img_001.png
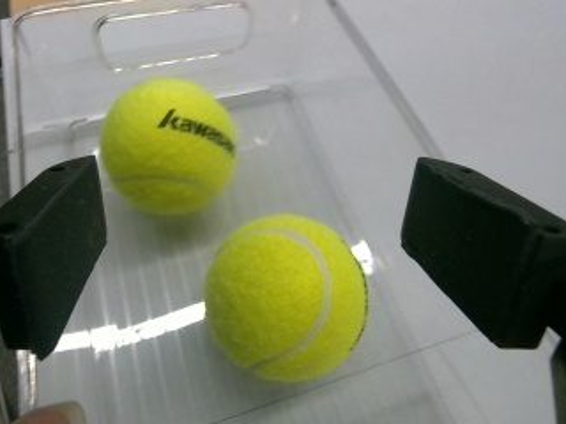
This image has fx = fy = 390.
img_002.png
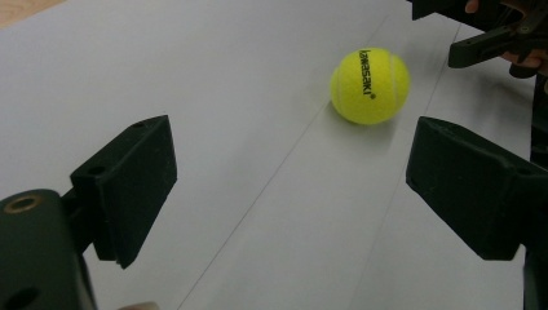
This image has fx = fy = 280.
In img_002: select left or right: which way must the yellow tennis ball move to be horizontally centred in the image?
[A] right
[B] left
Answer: [B]
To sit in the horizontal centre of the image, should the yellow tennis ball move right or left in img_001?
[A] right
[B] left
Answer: [A]
